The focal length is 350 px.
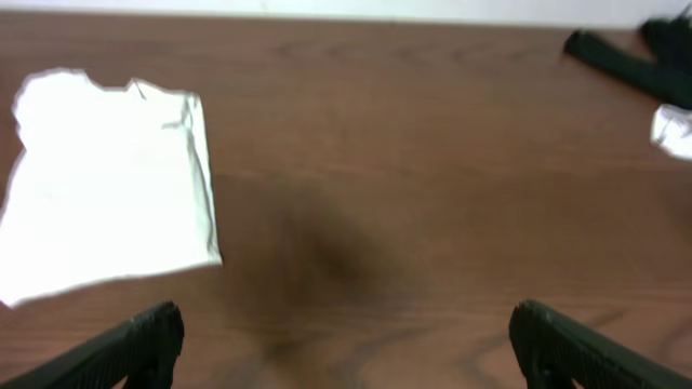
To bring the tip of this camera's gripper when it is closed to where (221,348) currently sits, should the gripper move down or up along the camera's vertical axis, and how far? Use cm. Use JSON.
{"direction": "down", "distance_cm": 10.2}

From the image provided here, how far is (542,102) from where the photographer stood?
53.4 cm

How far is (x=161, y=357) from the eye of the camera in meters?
0.086

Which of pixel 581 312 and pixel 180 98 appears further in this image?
pixel 180 98

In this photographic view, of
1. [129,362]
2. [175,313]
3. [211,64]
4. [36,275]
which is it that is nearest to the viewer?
[129,362]

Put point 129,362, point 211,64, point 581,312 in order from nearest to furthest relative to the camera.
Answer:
point 129,362, point 581,312, point 211,64

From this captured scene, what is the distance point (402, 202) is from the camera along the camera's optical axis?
41.1 cm

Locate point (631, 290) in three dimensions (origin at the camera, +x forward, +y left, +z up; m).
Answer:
(0.369, -0.301, -0.101)

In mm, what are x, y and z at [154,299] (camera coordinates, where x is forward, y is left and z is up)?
(327, 183, -98)

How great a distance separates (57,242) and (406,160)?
378mm

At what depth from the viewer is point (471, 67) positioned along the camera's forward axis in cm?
57.1

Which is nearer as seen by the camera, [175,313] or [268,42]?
[175,313]

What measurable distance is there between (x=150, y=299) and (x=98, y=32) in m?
0.474

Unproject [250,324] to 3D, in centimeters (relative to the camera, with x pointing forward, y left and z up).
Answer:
(32.2, 9.1, -11.9)

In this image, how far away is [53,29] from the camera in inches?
21.64

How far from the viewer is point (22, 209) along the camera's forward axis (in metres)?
0.332

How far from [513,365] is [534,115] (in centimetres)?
36.1

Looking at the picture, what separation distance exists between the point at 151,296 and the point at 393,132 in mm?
338

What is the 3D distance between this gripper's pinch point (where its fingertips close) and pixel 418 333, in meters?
0.261

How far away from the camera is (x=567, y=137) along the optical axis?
1.621ft

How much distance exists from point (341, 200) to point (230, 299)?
0.516 feet

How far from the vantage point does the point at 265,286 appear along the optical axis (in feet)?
1.123

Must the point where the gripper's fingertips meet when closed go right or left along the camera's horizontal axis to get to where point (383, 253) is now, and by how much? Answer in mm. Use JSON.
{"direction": "right", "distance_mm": 37}

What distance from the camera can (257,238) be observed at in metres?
0.371

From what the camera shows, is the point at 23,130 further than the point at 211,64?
No

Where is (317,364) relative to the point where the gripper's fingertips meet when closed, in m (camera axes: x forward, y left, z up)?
(0.212, 0.027, -0.115)

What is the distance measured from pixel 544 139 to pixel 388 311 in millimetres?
337
